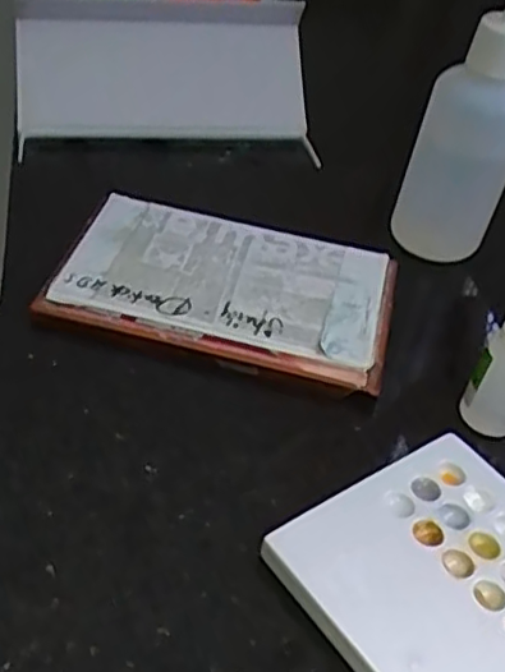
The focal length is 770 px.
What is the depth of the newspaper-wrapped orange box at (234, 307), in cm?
35.6
